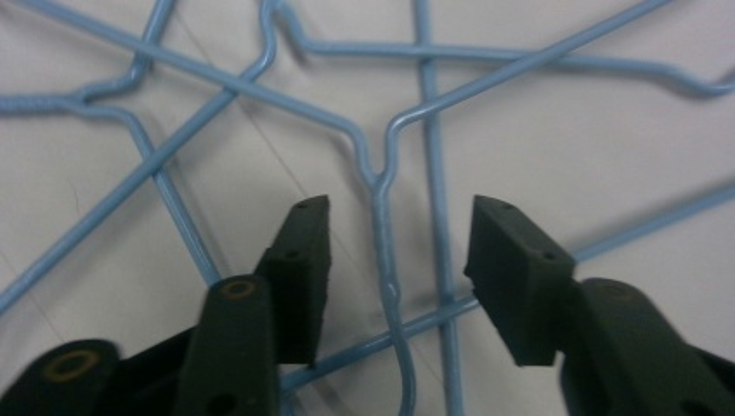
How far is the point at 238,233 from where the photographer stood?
0.128 meters

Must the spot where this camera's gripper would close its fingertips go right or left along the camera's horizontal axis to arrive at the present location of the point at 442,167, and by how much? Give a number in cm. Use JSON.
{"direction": "right", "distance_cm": 1.8}

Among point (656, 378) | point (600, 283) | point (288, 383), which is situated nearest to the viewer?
point (656, 378)

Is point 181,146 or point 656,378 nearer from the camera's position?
point 656,378

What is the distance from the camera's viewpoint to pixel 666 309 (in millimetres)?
134

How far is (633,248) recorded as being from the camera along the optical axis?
135mm

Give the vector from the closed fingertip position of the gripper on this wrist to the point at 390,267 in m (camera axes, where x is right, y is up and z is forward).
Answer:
(-0.001, -0.014, 0.017)

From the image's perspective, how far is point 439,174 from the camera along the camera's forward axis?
0.432 ft

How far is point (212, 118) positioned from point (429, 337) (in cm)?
10.6

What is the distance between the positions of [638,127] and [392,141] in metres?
0.091

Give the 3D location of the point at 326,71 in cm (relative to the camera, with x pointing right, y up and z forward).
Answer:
(-1.4, 4.8, 13.2)

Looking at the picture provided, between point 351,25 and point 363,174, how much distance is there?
54mm

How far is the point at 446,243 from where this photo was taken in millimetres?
131

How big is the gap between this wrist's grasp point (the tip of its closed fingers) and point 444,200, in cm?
2.8

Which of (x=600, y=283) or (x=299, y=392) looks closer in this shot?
(x=600, y=283)

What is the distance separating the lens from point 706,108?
139 millimetres

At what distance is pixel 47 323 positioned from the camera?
123 millimetres

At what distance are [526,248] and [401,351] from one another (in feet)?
0.237

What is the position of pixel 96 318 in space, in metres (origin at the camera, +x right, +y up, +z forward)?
(-0.089, -0.037, 0.124)

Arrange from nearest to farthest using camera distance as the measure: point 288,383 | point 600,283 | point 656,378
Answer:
point 656,378, point 600,283, point 288,383

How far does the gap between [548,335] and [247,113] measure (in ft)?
0.366

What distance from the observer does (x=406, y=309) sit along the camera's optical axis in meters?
0.129

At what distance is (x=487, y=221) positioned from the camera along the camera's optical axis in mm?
85

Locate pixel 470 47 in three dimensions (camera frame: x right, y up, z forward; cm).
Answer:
(3.7, 5.7, 13.4)

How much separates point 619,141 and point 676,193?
28mm

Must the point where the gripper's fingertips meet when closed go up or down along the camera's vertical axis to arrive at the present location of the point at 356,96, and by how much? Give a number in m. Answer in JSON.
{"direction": "up", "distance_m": 0.046}

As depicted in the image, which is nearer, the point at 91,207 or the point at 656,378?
the point at 656,378
